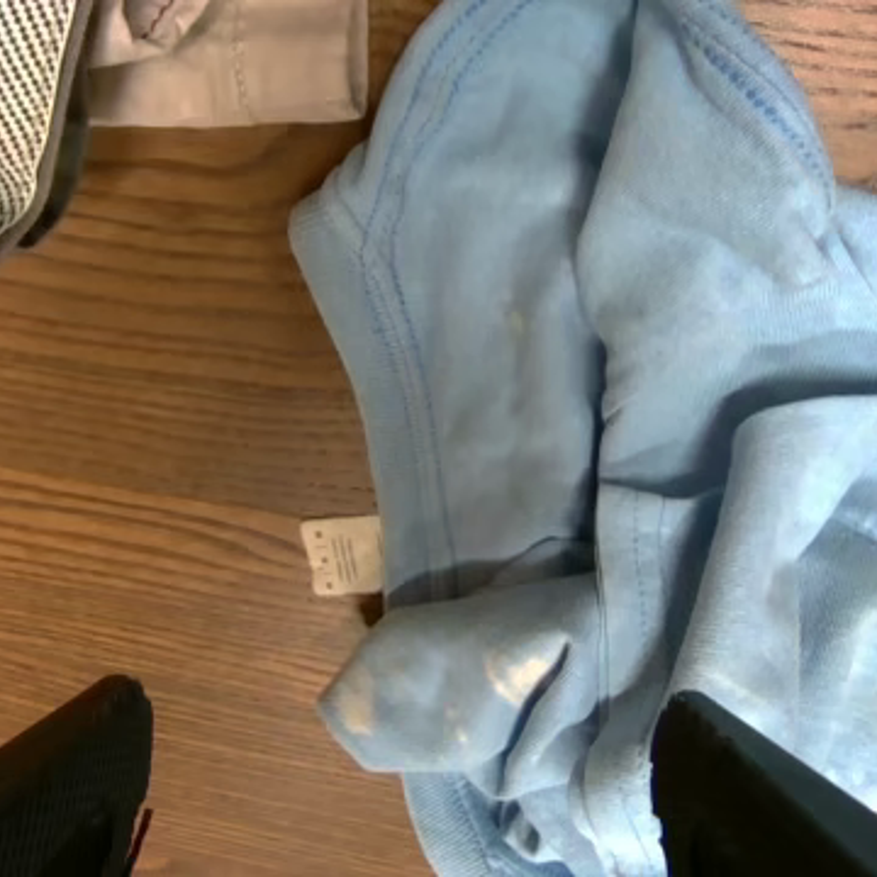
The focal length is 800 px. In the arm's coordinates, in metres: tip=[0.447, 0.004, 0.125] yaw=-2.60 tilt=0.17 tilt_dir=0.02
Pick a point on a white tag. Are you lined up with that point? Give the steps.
White tag: pixel (342, 539)
Going straight down, the gripper lands at: (473, 393)
Error right in the image ≈ -0.037 m
Error up in the image ≈ -0.049 m
Image right, in the arm's axes = (cos(yaw), sin(yaw)) = (cos(-2.60), sin(-2.60)) = (-0.857, -0.516)
Image up, in the arm's axes = (-sin(yaw), cos(yaw)) = (0.516, -0.857)
Move = error right × image right + error up × image up = -0.037 × (-0.857, -0.516) + (-0.049) × (0.516, -0.857) = (0.006, 0.061) m
Target = tip + move = (0.447, 0.004) + (0.006, 0.061) = (0.453, 0.065) m
Length of the move = √(0.006² + 0.061²) = 0.061 m
Lined up (within 0.02 m)? 0.061 ≥ 0.02, so no
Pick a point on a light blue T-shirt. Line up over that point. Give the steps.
Light blue T-shirt: pixel (775, 405)
Going straight down, the gripper lands at: (473, 393)
Error right in the image ≈ 0.074 m
Error up in the image ≈ 0.005 m
Image right, in the arm's axes = (cos(yaw), sin(yaw)) = (cos(-2.60), sin(-2.60)) = (-0.857, -0.516)
Image up, in the arm's axes = (-sin(yaw), cos(yaw)) = (0.516, -0.857)
Move = error right × image right + error up × image up = 0.074 × (-0.857, -0.516) + 0.005 × (0.516, -0.857) = (-0.061, -0.042) m
Target = tip + move = (0.447, 0.004) + (-0.061, -0.042) = (0.386, -0.038) m
Length of the move = √((-0.061)² + (-0.042)²) = 0.074 m
Lined up to begin with (within 0.02 m)? 0.074 ≥ 0.02, so no
